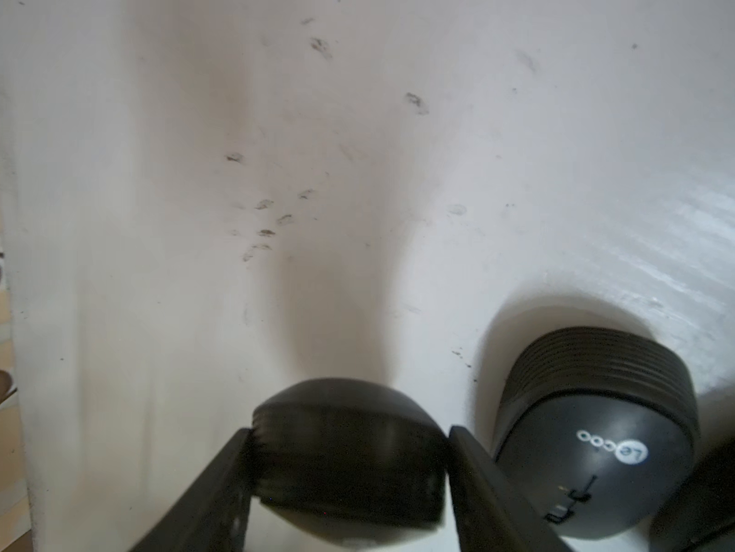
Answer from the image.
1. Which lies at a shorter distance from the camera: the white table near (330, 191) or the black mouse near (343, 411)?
The closer one is the black mouse.
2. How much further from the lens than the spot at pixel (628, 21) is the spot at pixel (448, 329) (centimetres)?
4.4 centimetres, approximately.
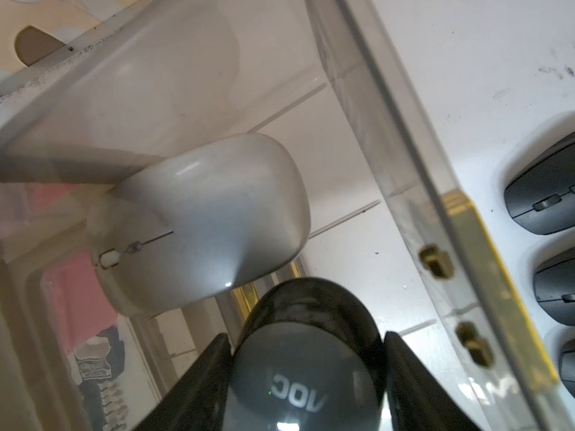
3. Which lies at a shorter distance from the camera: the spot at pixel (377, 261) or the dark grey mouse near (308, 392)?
The closer one is the dark grey mouse near (308, 392).
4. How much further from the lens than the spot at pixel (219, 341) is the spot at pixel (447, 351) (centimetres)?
14.7 centimetres, approximately.
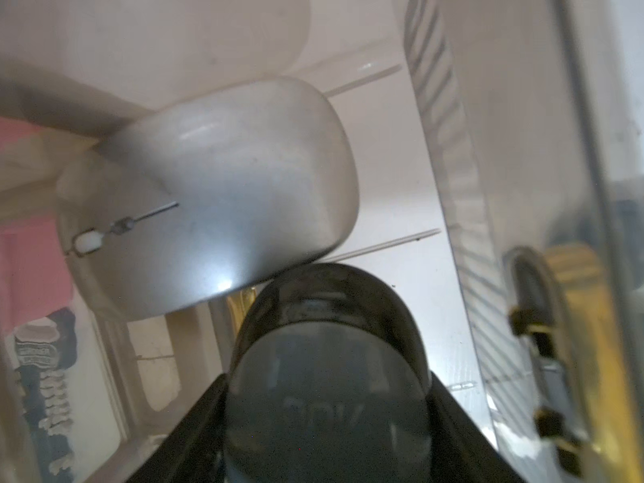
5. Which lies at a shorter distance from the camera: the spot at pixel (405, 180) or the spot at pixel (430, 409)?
The closer one is the spot at pixel (430, 409).
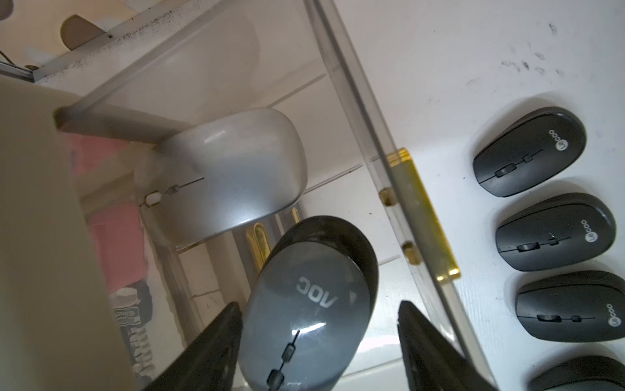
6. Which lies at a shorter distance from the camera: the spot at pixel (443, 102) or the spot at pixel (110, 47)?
The closer one is the spot at pixel (443, 102).
